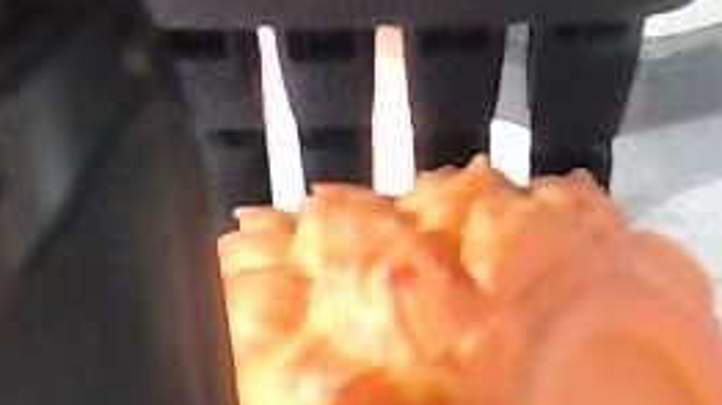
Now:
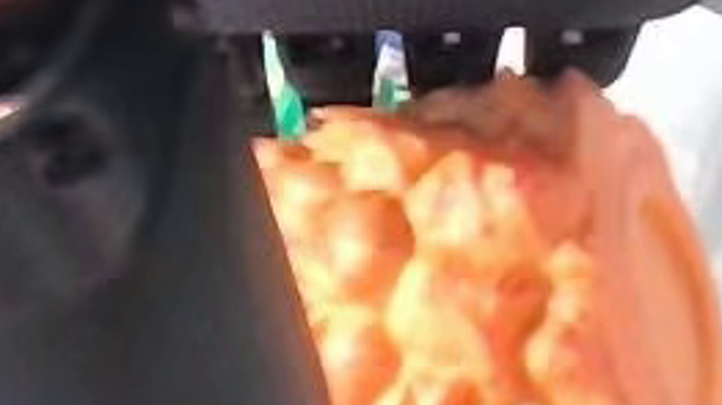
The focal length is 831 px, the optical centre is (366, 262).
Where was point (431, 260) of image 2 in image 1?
moved
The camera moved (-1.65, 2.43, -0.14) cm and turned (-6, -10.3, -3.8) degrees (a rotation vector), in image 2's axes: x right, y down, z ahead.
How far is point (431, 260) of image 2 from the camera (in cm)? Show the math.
Match in image 1: it moved, so can't triangulate
Depth ≈ 9.6 cm
